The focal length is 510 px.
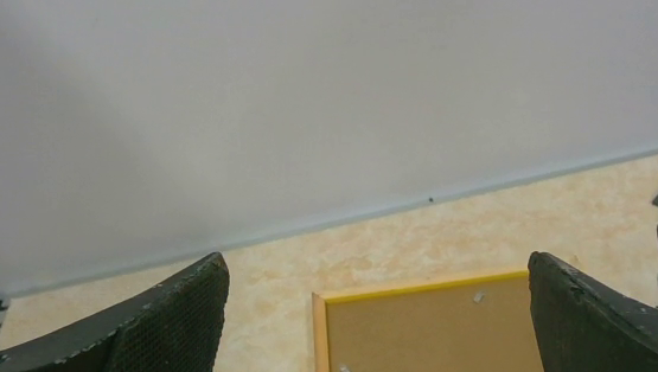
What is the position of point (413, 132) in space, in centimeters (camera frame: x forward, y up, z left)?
(70.7, 7.5, -11.8)

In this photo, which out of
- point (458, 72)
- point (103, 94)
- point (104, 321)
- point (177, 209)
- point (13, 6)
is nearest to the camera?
point (104, 321)

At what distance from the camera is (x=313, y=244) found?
72.5 cm

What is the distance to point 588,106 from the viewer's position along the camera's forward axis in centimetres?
73.5

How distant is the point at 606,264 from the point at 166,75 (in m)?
0.586

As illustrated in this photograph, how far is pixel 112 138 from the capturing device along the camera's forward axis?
63.7cm

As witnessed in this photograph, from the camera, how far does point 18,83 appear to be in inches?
22.87

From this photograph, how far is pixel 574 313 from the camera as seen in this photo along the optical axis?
107 millimetres

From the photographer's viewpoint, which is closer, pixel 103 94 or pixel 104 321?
pixel 104 321

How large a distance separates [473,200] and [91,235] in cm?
53.6

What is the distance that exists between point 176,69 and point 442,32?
320mm

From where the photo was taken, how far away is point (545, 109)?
28.53 inches

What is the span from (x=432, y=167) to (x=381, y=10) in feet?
0.817

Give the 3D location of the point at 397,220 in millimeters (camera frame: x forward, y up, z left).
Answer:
(741, -51, -101)

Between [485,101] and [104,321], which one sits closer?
[104,321]

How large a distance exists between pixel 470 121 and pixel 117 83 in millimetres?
450

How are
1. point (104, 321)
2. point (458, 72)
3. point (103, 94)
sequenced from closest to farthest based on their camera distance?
point (104, 321)
point (103, 94)
point (458, 72)

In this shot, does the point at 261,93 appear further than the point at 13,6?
Yes

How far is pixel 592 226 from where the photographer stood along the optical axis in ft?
2.225

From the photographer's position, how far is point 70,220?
69.3cm

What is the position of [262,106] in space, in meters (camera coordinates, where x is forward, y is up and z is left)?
(0.647, 0.099, 0.080)

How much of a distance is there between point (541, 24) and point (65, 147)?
0.606m

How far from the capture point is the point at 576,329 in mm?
106
